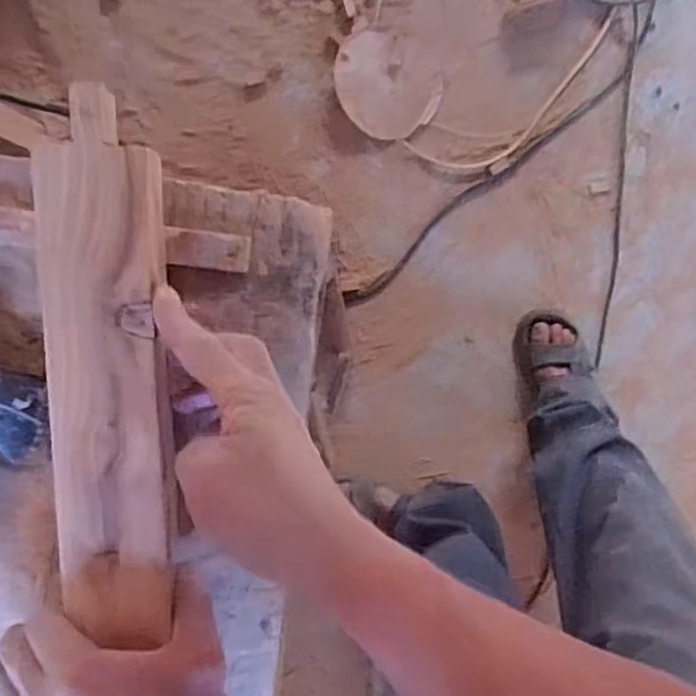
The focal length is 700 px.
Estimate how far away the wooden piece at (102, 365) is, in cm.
37.8
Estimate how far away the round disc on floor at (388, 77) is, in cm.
106.2
